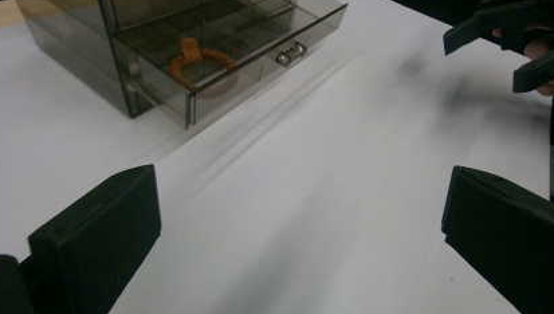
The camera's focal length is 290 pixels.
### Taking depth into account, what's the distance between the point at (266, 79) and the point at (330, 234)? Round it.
7 inches

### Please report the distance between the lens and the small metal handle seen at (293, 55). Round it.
10 inches

